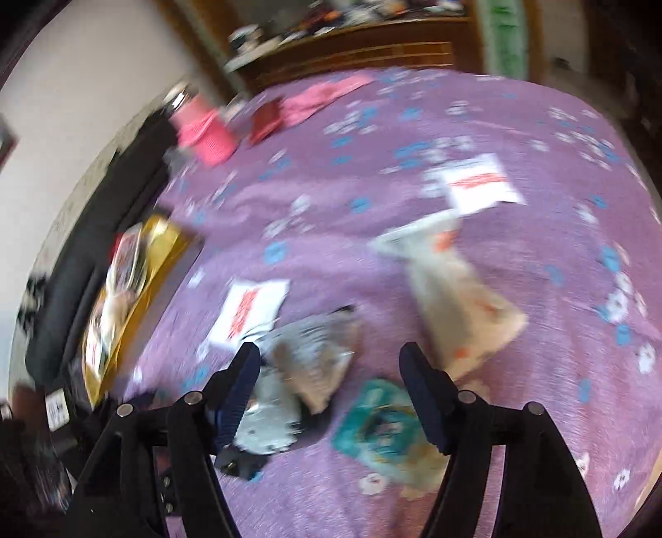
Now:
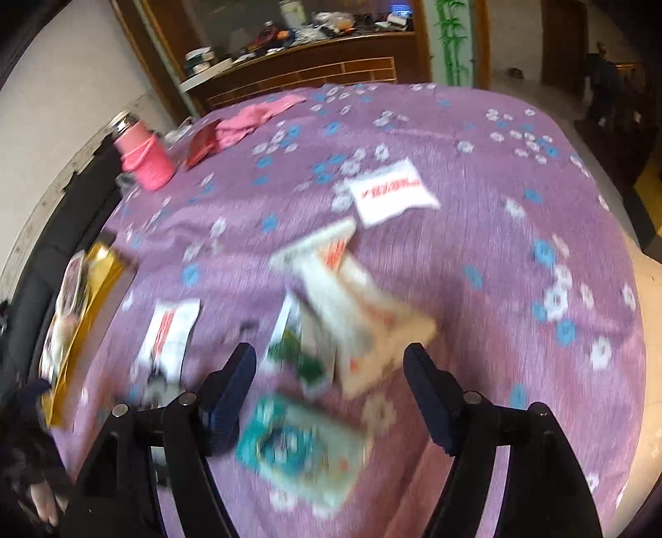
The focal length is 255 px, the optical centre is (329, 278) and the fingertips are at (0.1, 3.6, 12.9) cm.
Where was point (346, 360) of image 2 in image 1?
[452, 347]
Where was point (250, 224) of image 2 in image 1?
[337, 204]
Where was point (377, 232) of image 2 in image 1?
[473, 224]
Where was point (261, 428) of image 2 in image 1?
[365, 415]
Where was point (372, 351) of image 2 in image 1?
[475, 339]
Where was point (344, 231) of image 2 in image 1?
[448, 219]
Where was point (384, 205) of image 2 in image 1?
[476, 197]
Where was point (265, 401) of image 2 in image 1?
[371, 388]
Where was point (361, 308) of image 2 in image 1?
[465, 298]
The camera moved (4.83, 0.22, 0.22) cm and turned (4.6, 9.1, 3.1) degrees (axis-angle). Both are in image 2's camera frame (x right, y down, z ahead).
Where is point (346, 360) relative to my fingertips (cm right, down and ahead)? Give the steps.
Same point in image 1: (452, 347)
Lens distortion: too large to triangulate
Depth ≈ 15.7 cm
Right of the camera ≈ 1.1 cm
Down from the camera ≈ 5.2 cm
Offset = (right, down, depth) − fingertips = (1.1, 5.2, 15.7) − (0.1, 3.6, 12.9) = (1.0, 1.6, 2.8) cm
Would the fingertips close on that exact spot? no
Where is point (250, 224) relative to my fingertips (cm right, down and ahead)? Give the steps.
Same point in image 1: (337, 204)
Lens distortion: too large to triangulate
Depth ≈ 25.9 cm
Right of the camera ≈ -8.5 cm
Down from the camera ≈ -5.8 cm
Offset = (right, down, depth) − fingertips = (-8.5, -5.8, 25.9) − (0.1, 3.6, 12.9) = (-8.6, -9.4, 13.0) cm
Would the fingertips close on that exact spot? no
